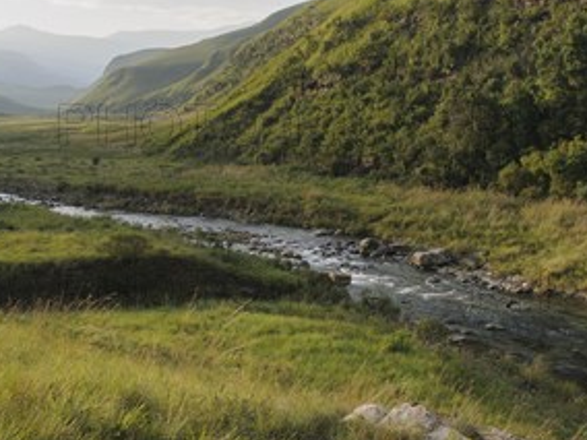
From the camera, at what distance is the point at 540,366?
723 inches

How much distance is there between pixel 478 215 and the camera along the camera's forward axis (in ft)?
124

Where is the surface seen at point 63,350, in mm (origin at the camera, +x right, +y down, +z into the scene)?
(-3667, 2052, 9950)

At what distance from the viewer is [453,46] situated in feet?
184

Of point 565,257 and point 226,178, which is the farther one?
point 226,178

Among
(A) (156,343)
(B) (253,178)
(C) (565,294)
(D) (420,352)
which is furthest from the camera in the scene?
(B) (253,178)

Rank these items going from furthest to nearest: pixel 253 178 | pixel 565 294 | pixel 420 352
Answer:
pixel 253 178 → pixel 565 294 → pixel 420 352

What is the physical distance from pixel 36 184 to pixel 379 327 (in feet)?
154

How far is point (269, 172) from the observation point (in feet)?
194

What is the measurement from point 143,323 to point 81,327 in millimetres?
2266

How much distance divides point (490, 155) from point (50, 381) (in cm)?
4145

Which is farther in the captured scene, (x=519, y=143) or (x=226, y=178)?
(x=226, y=178)

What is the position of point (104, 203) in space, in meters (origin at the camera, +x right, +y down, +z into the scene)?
(-15.52, -1.41, 50.73)

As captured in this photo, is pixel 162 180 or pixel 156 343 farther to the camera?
pixel 162 180

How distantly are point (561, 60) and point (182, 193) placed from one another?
99.5ft

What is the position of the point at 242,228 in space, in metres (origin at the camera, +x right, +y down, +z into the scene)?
(-3.40, 0.48, 41.62)

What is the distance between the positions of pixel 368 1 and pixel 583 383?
6677 centimetres

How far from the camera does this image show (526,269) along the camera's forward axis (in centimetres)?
2992

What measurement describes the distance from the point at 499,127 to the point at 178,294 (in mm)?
30165

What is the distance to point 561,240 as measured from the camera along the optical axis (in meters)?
31.9

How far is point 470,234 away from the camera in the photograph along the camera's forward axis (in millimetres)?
35540

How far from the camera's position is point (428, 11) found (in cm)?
6322

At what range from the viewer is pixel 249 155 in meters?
65.8
